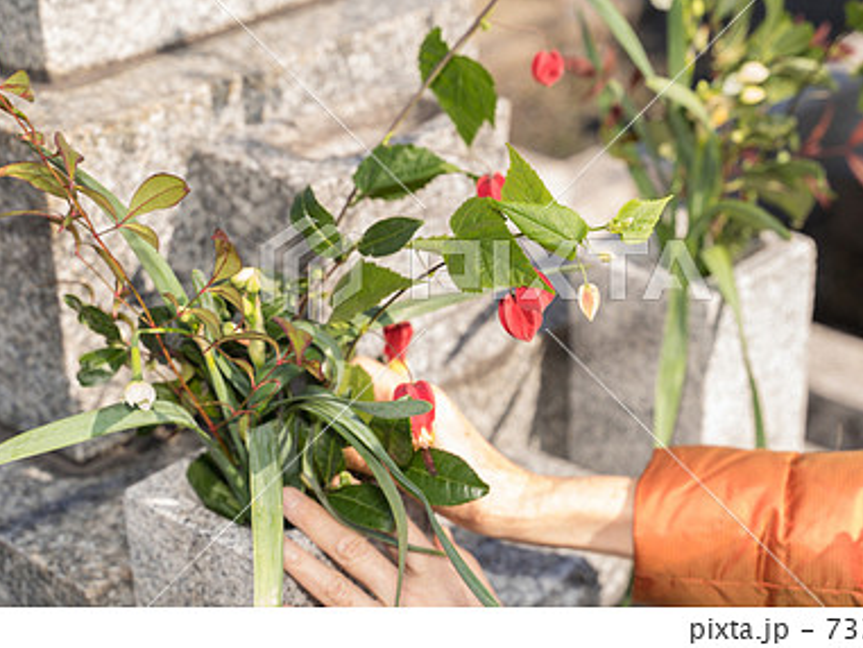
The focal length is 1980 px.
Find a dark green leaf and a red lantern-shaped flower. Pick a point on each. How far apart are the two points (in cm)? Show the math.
Dark green leaf: at (266, 515), depth ≈ 101.7 cm
Red lantern-shaped flower: at (524, 311), depth ≈ 94.7 cm
Gap in the image plane ≈ 16.8 cm
Depth gap = 101.7 - 94.7 = 7.0 cm
Total distance = √(gap in the image plane² + depth gap²) = √(16.8² + 7.0²) = 18.2 cm
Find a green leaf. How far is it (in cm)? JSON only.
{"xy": [732, 300], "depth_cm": 129.2}
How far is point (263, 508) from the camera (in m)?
1.02
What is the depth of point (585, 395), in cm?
140.2
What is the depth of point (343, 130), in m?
1.26
